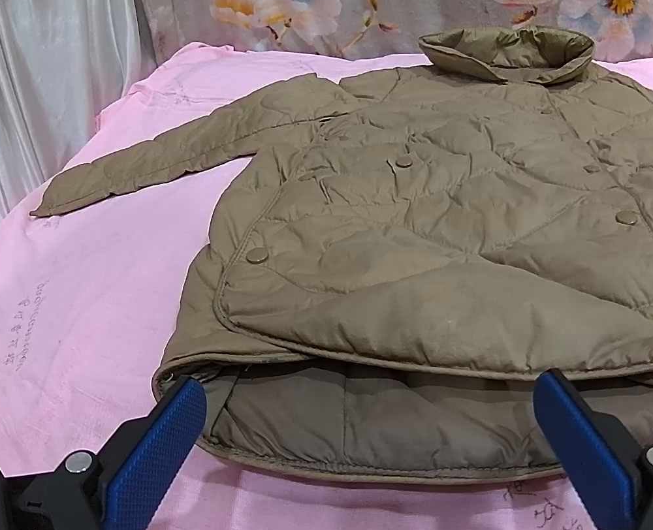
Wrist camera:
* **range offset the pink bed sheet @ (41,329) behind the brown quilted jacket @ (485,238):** 3.9 centimetres
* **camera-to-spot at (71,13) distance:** 48.8 centimetres
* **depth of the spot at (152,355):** 21.1 centimetres
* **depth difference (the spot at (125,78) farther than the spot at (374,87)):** 15.7 centimetres
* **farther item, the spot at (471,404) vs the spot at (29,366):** the spot at (29,366)
